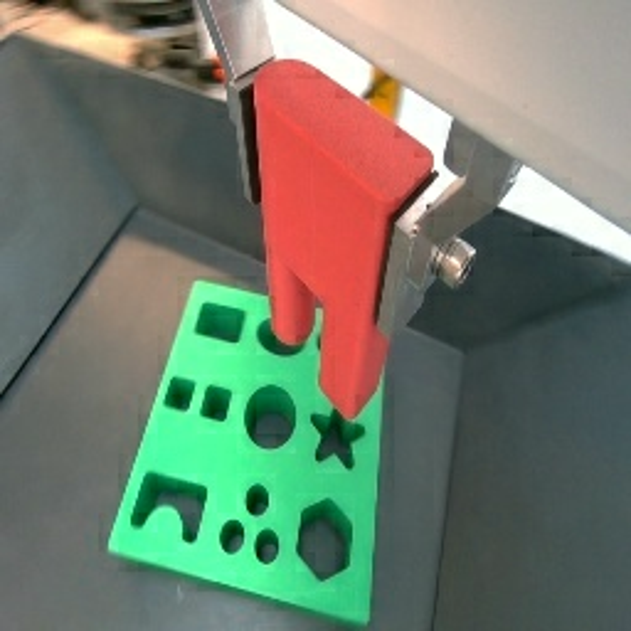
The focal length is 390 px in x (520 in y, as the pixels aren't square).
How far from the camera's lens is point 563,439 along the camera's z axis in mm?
351

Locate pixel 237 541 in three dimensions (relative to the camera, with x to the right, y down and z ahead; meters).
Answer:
(-0.068, 0.163, 0.369)

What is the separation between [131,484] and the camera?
0.354m

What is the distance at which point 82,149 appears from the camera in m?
0.524

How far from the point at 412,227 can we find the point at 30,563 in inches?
17.39

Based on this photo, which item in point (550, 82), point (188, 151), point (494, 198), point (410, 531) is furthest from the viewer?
point (188, 151)

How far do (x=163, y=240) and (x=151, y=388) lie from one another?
176mm

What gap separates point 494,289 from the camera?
444 millimetres

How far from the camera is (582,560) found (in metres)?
0.297

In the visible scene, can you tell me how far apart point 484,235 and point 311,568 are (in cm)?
31.8

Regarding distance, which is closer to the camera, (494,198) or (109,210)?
(494,198)

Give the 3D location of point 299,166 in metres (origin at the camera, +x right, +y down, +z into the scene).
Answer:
(-0.003, -0.036, 0.123)

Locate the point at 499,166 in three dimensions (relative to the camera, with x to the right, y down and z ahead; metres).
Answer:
(0.042, -0.025, 0.085)

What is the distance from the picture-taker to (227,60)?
0.127 m

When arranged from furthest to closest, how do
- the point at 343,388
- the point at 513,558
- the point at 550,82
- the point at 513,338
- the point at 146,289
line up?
the point at 146,289, the point at 513,338, the point at 513,558, the point at 343,388, the point at 550,82

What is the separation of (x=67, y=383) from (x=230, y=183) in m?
0.263

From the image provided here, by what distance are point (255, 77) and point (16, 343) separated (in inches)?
18.17

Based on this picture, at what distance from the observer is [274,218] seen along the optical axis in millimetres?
148

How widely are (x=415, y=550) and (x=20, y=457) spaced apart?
0.422 metres

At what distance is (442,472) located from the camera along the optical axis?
427mm

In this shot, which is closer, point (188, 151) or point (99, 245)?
point (188, 151)

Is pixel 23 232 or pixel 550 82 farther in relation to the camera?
pixel 23 232

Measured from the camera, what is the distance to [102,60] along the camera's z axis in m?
0.449
